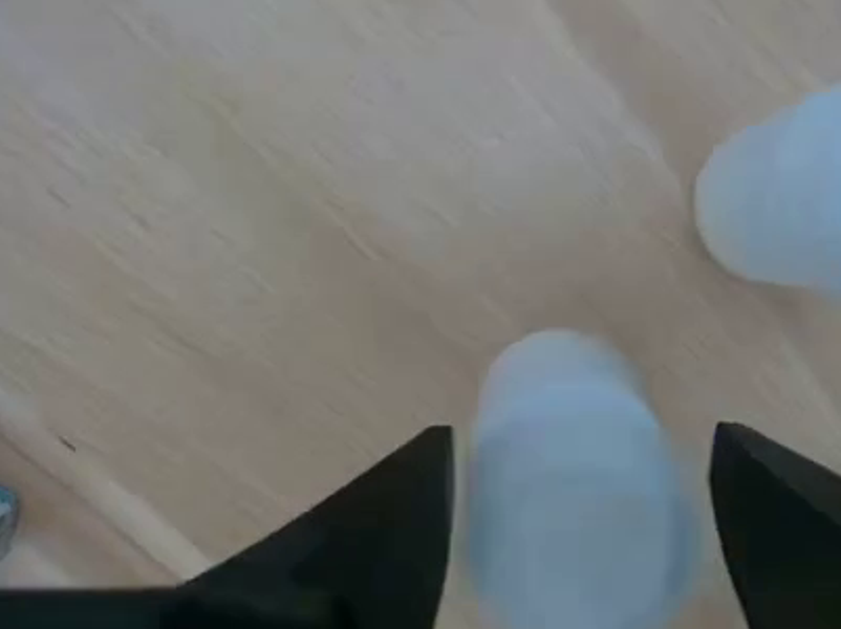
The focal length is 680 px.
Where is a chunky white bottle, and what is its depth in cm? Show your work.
Pixel: (579, 546)
Opposite edges: (468, 491), (682, 491)
Size in pixels = 682 − 468 = 214 px
Actual size ≈ 2.9 cm
Depth = focal length × actual size / size in pixels = 680 × 2.9 / 214 = 9.2 cm
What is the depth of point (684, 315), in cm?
14.8
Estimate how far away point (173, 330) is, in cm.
14.6
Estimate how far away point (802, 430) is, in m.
0.153
